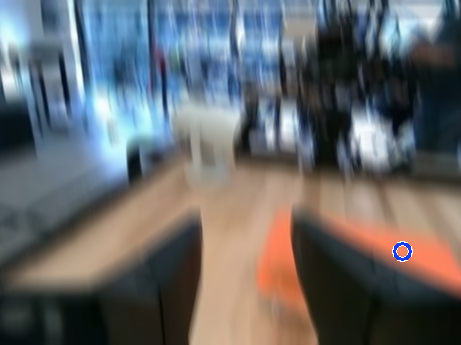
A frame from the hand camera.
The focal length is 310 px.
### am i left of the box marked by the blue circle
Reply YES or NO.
YES

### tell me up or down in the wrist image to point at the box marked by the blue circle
down

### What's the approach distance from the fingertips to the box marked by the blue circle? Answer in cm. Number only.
20.5

